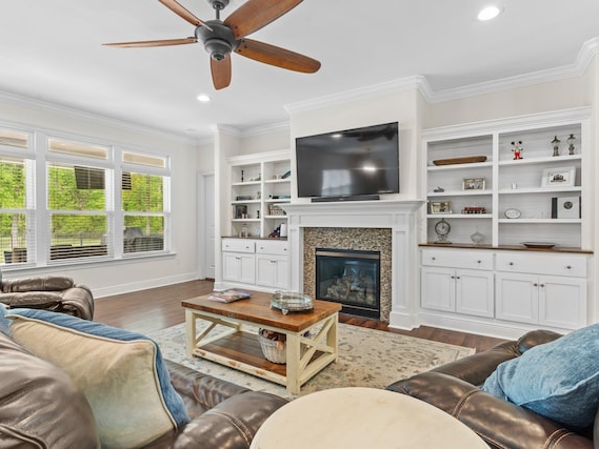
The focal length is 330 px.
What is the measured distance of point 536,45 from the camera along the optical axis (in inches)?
114

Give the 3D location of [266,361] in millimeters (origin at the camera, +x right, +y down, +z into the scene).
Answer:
(-241, 1027, 2458)

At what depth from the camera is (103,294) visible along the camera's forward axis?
5010 mm

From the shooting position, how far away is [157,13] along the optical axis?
250 centimetres

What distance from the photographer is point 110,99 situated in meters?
4.29

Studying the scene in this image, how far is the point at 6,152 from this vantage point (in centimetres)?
416

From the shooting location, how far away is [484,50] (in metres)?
2.99

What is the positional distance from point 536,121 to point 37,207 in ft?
19.7

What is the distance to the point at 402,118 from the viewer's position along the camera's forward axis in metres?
3.64

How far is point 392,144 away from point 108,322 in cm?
375

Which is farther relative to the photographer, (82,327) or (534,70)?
(534,70)

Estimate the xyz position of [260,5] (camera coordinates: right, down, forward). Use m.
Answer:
(-0.21, -1.17, 1.76)

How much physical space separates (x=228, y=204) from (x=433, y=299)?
3.63 metres

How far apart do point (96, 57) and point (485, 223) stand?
174 inches

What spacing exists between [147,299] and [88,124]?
8.86ft

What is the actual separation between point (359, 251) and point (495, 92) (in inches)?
94.1

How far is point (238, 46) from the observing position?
2.16m

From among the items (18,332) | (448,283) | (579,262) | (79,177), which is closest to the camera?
(18,332)

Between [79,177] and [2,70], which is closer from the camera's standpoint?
[2,70]

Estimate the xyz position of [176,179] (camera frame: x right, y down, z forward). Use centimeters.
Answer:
(-226, -83, 610)

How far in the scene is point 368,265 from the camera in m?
3.91

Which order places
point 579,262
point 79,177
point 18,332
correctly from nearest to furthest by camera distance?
1. point 18,332
2. point 579,262
3. point 79,177

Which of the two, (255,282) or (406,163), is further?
(255,282)
